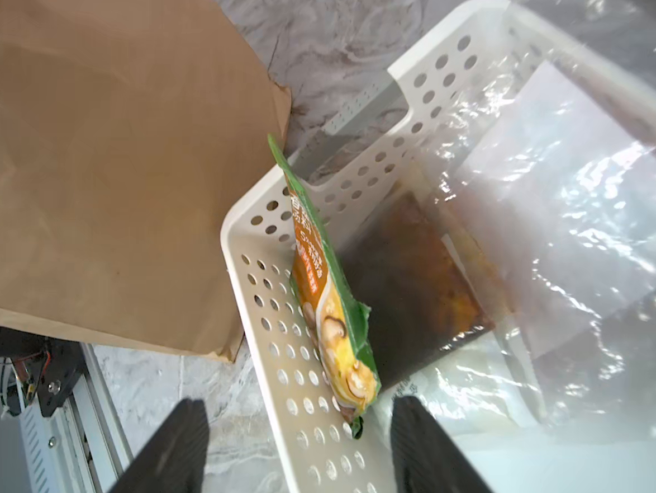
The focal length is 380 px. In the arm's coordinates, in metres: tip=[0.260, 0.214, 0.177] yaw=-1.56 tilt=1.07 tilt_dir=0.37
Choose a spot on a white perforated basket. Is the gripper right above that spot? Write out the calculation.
White perforated basket: at (338, 470)
Spot straight below the gripper: (451, 421)
Gap right in the picture ≈ -0.048 m
Gap up in the picture ≈ -0.020 m
Picture right, in the arm's axes = (cos(yaw), sin(yaw)) = (cos(-1.56), sin(-1.56)) = (0.011, -1.000)
Picture up, in the arm's axes = (-sin(yaw), cos(yaw)) = (1.000, 0.011)
Move = gap right · picture right + gap up · picture up = -0.048 · (0.011, -1.000) + (-0.020) · (1.000, 0.011) = (-0.021, 0.048) m
New position = tip + move = (0.260, 0.214) + (-0.021, 0.048) = (0.239, 0.262) m
Length of the move = √((-0.021)² + 0.048²) = 0.052 m
Lined up (within 0.02 m)? 0.052 ≥ 0.02, so no
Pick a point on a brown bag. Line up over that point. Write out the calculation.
Brown bag: at (25, 104)
Spot straight below the gripper: (451, 421)
Gap right in the picture ≈ -0.108 m
Gap up in the picture ≈ 0.109 m
Picture right, in the arm's axes = (cos(yaw), sin(yaw)) = (cos(-1.56), sin(-1.56)) = (0.011, -1.000)
Picture up, in the arm's axes = (-sin(yaw), cos(yaw)) = (1.000, 0.011)
Move = gap right · picture right + gap up · picture up = -0.108 · (0.011, -1.000) + 0.109 · (1.000, 0.011) = (0.108, 0.109) m
New position = tip + move = (0.260, 0.214) + (0.108, 0.109) = (0.368, 0.323) m
Length of the move = √(0.108² + 0.109²) = 0.153 m
Already lined up (within 0.02 m)? 0.153 ≥ 0.02, so no
